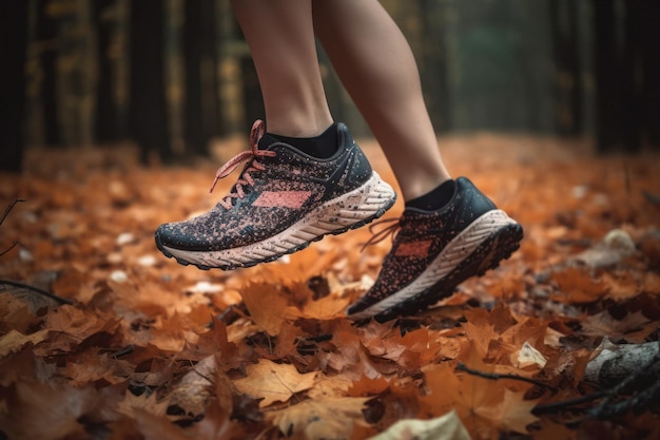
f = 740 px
Given 1.8 m, is the surface at (x=305, y=226) nearer the camera than that? Write 1 for yes and 0 for no.
=> 1
Work out whether the shoelace located at (x=240, y=159) or the maple leaf located at (x=273, y=381) is the more distant one.
=> The shoelace.
What's the distance from my viewpoint to the white midsole located at (x=303, y=228), in meters?
=> 0.867 m.
What is the depth value of the surface at (x=255, y=196), in meters?
=> 0.872 m.
Compute the depth of the running shoe located at (x=279, y=205) in camera coordinates. Measure in meters.
=> 0.865 m.
Which is farther from the spot the photo was taken from, the rubber outsole located at (x=460, y=272) or the surface at (x=618, y=360)?
=> The rubber outsole located at (x=460, y=272).
What depth does the camera see the surface at (x=394, y=301) at, in meters?
=> 0.921 m.
